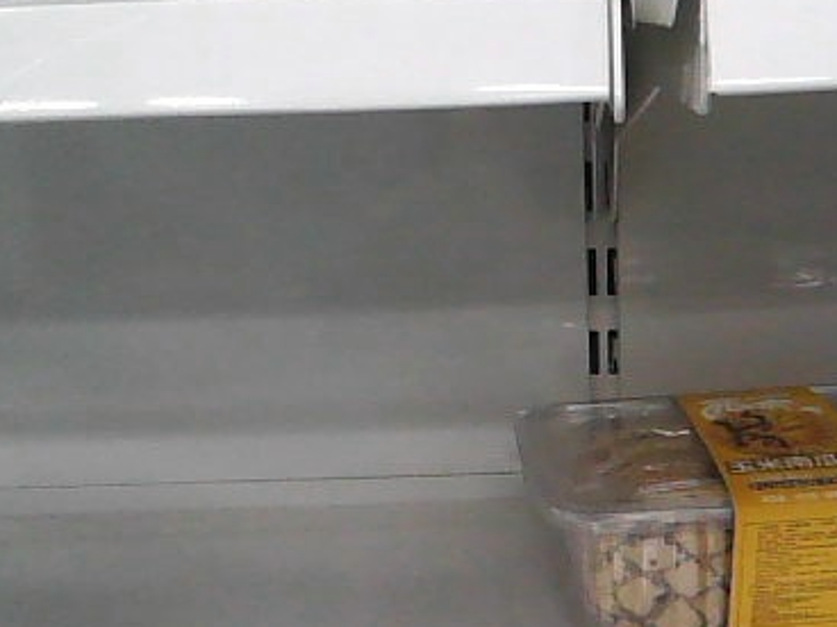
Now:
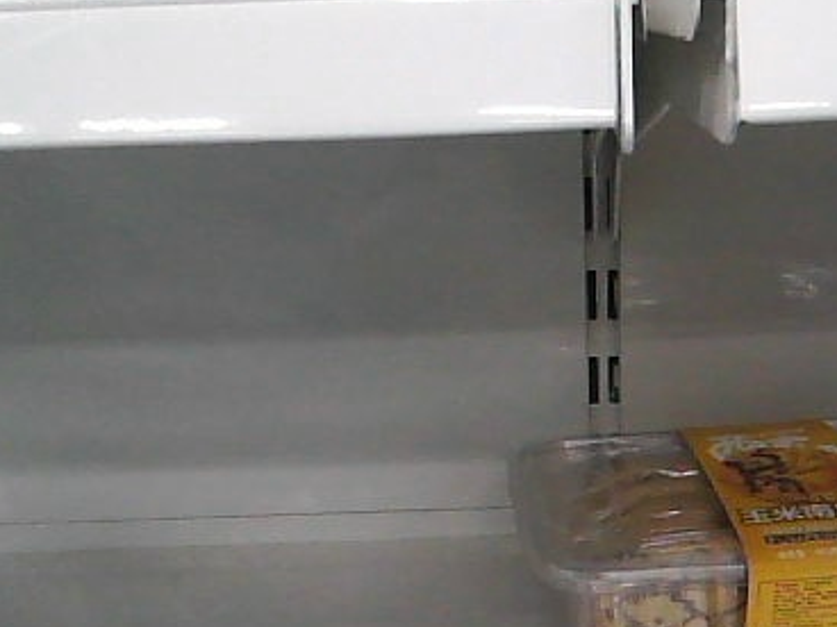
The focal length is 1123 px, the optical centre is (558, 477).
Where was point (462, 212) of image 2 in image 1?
[472, 195]
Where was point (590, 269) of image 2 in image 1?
[590, 247]
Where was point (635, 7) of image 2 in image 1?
[624, 0]
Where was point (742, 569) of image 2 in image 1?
[729, 512]
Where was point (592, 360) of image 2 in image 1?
[593, 333]
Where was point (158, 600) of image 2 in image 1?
[189, 557]
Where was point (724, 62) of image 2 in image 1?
[698, 45]
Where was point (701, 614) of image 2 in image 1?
[692, 556]
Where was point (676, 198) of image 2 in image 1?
[671, 181]
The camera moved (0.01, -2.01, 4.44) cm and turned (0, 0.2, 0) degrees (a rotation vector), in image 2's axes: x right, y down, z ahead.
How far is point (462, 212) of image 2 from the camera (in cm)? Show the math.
Match in image 1: (472, 195)
Lens distortion: small
Corrected for the turn = (472, 195) rotated by (0, -0.2, 0) degrees = (468, 195)
Disparity in y = 195 - 212 = -17 px
Pixels from centre = 195 - 477 = -282 px
Depth = (focal length * move down - pixels from centre * move ahead) / disparity = (1123 * (-2.01) - (-282) * 4.44) / (-17) = (-2257.23 - (-1252.08)) / (-17) = -1005.15 / (-17) = 59.1 cm
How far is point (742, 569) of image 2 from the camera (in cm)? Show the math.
Match in image 1: (729, 512)
Lens distortion: small
Corrected for the turn = (729, 512) rotated by (0, -0.2, 0) degrees = (725, 512)
Disparity in y = 512 - 569 = -57 px
Pixels from centre = 512 - 477 = 35 px
Depth = (focal length * move down - pixels from centre * move ahead) / disparity = (1123 * (-2.01) - 35 * 4.44) / (-57) = (-2257.23 - 155.4) / (-57) = -2412.63 / (-57) = 42.3 cm
